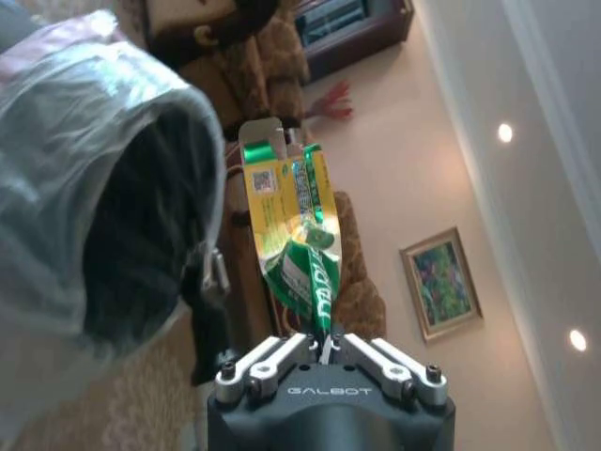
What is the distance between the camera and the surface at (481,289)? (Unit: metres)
2.851 metres
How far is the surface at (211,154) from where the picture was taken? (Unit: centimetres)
41.1 centimetres
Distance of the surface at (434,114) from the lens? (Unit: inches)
128.6 inches
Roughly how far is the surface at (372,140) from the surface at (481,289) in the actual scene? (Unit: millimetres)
1569 millimetres
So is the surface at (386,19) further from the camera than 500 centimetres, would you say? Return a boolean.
false
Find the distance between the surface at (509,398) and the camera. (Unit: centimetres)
266.2 centimetres
